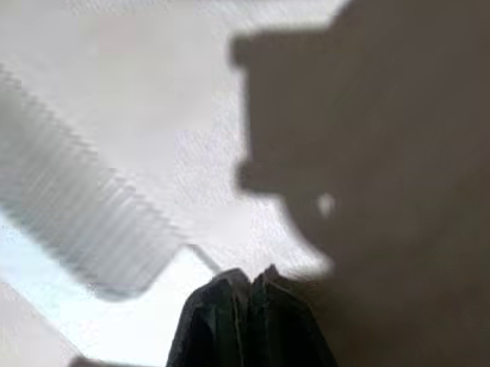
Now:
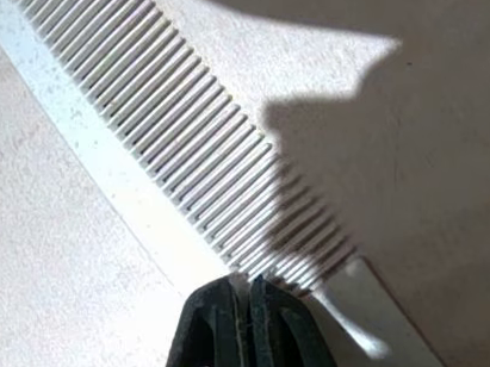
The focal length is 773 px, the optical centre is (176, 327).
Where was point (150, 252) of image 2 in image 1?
[24, 296]
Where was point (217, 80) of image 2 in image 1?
[62, 125]
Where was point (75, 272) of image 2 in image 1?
out of view
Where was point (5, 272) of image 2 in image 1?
out of view
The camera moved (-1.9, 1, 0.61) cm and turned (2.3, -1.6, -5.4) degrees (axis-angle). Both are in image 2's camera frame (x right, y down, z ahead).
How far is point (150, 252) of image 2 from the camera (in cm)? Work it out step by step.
In image 1: (24, 296)
Lens distortion: small
Corrected for the turn = (24, 296) rotated by (-2.3, 1.6, 5.4) degrees = (49, 314)
Disparity in x = 49 - 150 = -101 px
Pixels from centre = 49 - 176 = -127 px
Depth = (focal length * move right - pixels from centre * move ahead) / disparity = (773 * (-1.9) - (-127) * 0.61) / (-101) = (-1468.7 - (-77.47)) / (-101) = -1391.23 / (-101) = 13.8 cm
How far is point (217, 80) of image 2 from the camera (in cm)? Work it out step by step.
In image 1: (62, 125)
Lens distortion: small
Corrected for the turn = (62, 125) rotated by (-2.3, 1.6, 5.4) degrees = (103, 150)
Disparity in x = 103 - 217 = -114 px
Pixels from centre = 103 - 176 = -73 px
Depth = (focal length * move right - pixels from centre * move ahead) / disparity = (773 * (-1.9) - (-73) * 0.61) / (-114) = (-1468.7 - (-44.53)) / (-114) = -1424.17 / (-114) = 12.5 cm
